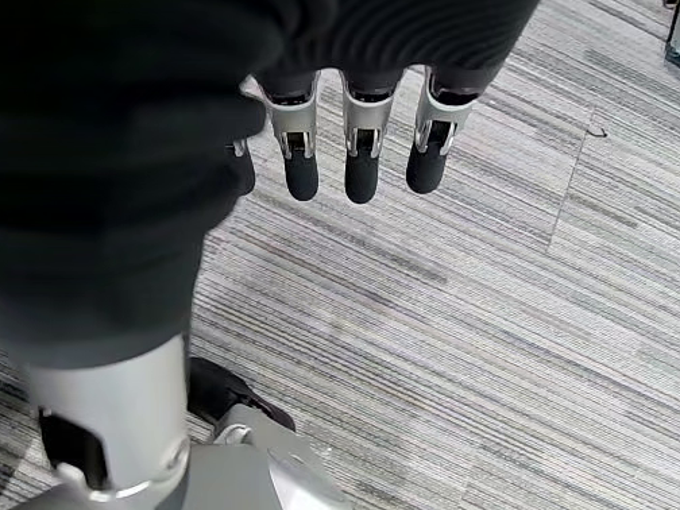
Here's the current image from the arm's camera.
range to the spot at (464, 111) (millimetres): 139
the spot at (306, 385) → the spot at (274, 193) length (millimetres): 285
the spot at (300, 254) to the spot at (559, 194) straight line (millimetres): 433
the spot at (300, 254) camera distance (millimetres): 621
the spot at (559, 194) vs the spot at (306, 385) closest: spot at (306, 385)
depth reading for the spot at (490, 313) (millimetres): 630
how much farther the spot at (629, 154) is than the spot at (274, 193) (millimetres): 108
